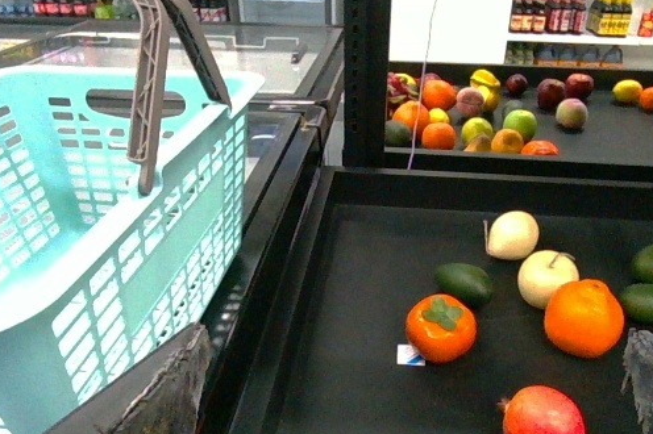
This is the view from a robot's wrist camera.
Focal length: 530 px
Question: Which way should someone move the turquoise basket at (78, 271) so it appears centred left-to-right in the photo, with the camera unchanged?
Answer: right

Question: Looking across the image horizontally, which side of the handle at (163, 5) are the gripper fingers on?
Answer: right

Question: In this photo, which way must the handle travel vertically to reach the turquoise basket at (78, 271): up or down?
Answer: down

